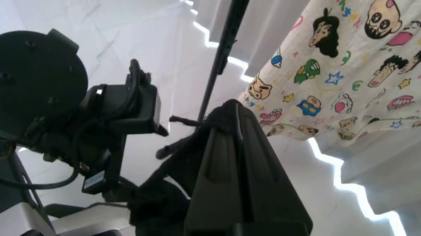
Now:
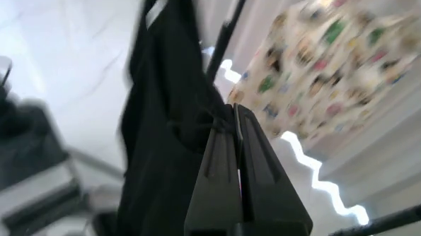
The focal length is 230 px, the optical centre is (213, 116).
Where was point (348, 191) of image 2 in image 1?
[380, 196]
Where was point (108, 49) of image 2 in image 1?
[101, 33]
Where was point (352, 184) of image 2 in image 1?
[384, 188]
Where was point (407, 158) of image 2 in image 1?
out of view
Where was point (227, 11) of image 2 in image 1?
out of view
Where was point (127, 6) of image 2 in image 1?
out of view
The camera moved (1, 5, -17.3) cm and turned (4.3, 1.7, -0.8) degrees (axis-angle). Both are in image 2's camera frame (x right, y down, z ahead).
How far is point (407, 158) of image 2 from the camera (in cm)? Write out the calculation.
In image 1: out of view, so can't triangulate
Depth by eye ~ 89.9 cm
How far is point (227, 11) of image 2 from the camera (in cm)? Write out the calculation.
In image 1: out of view, so can't triangulate
Depth by eye ~ 139.5 cm
